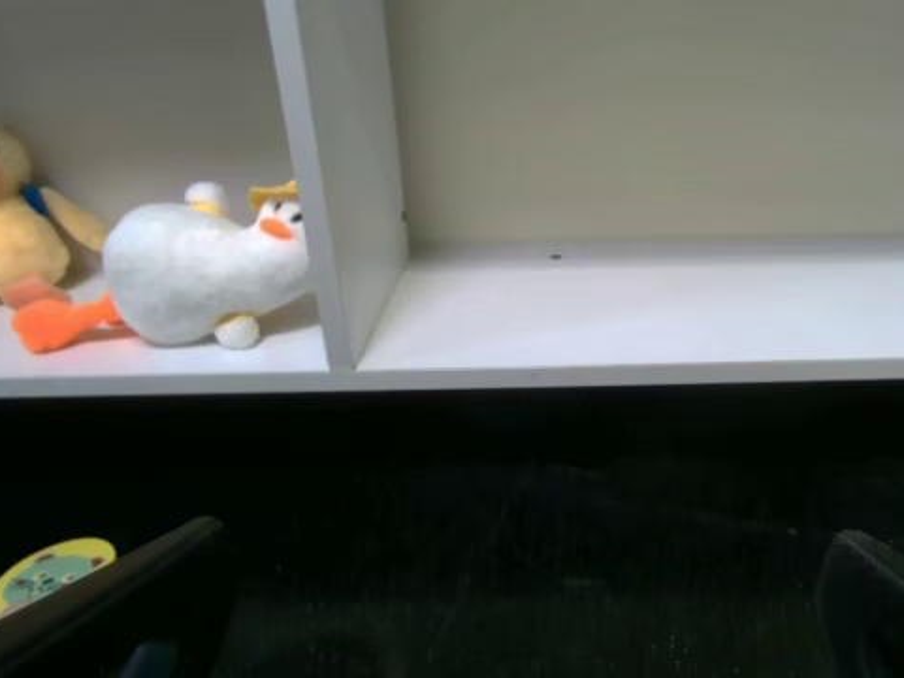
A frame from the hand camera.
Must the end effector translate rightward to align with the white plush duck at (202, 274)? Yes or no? No
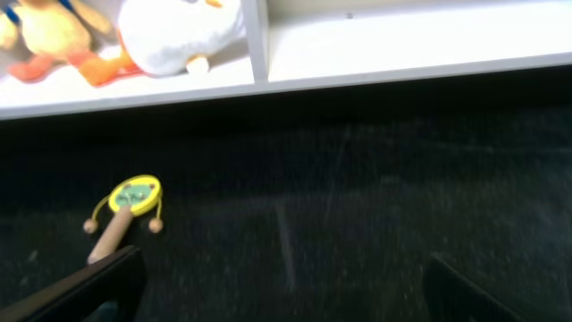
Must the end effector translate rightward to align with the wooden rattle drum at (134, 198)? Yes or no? No
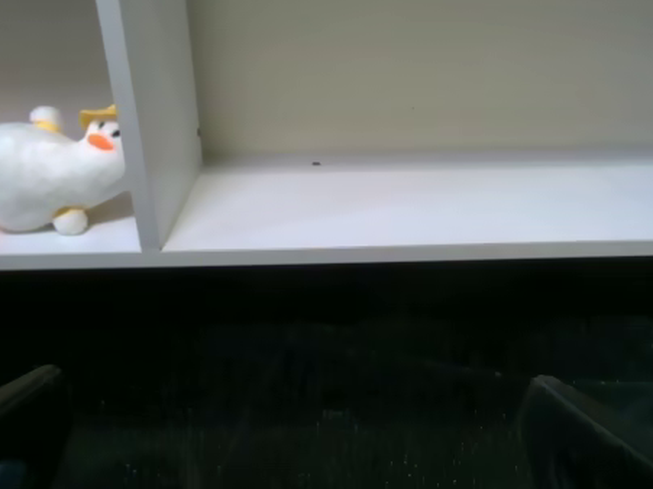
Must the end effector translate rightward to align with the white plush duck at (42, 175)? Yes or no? No
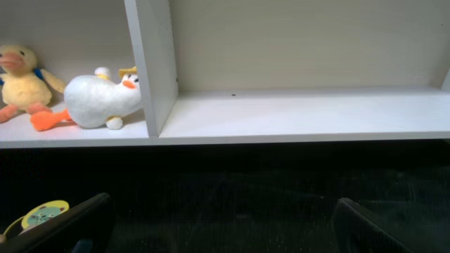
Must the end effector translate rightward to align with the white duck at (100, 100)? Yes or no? No
